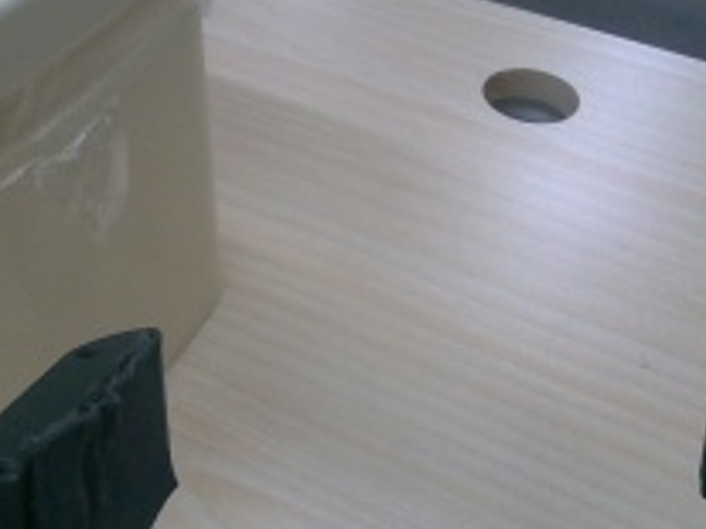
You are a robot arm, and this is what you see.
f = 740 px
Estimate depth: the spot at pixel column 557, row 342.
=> Roughly 274 millimetres.
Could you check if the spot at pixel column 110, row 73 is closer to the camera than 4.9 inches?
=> no
